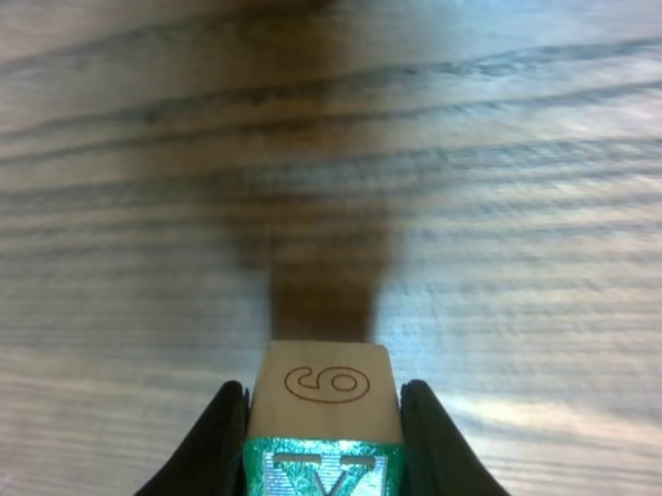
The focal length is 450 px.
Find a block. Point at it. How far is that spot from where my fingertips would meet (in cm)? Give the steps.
Where the fingertips would meet: pixel (313, 407), depth ≈ 9.5 cm
Block: pixel (323, 445), depth ≈ 7.7 cm
Ahead = object depth - fingertip depth = 7.7 - 9.5 = -1.8 cm
Right of the fingertips ≈ 0.2 cm
Down from the fingertips ≈ 0.0 cm
Distance = √(ahead² + right² + down²) = √((-1.8)² + 0.2² + 0.0²) = 1.8 cm
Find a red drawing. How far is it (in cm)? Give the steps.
Position in the image: (350, 383)
Edge pixels: (286, 385), (368, 385)
Size in pixels = 368 - 286 = 82 px
Real size ≈ 1.7 cm
Distance from the camera = focal length · real size / size in pixels = 450 · 1.7 / 82 = 9.3 cm
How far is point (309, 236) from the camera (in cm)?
10.9
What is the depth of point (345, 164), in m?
0.101
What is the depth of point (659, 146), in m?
0.096
